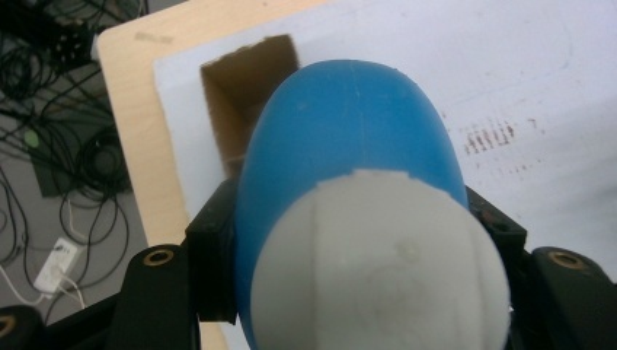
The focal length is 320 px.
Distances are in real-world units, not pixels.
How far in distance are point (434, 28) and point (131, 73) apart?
47.8cm

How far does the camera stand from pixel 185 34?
1.661 ft

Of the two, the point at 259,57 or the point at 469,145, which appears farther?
the point at 469,145

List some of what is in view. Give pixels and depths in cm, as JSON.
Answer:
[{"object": "blue bottle", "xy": [342, 153], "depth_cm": 6.9}, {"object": "box", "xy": [248, 88], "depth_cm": 40.2}]

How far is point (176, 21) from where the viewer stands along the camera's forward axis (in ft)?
1.670

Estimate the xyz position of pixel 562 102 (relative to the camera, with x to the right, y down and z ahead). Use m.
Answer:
(0.356, -0.102, 0.440)

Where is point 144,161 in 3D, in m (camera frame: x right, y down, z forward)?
(-0.263, -0.023, 0.504)

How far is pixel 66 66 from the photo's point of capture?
3.807 feet

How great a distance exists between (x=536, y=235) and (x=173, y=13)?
0.642m

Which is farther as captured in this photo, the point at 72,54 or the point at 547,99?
the point at 72,54

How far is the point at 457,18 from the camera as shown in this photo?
1.502 feet

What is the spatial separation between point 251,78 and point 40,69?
125.9 cm

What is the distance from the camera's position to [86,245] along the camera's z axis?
3.890ft

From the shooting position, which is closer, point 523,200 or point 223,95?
point 223,95

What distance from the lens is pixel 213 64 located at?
0.318 m

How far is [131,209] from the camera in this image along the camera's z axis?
117.3 centimetres

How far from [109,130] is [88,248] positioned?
17.96 inches

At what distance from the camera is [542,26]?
44.8 centimetres
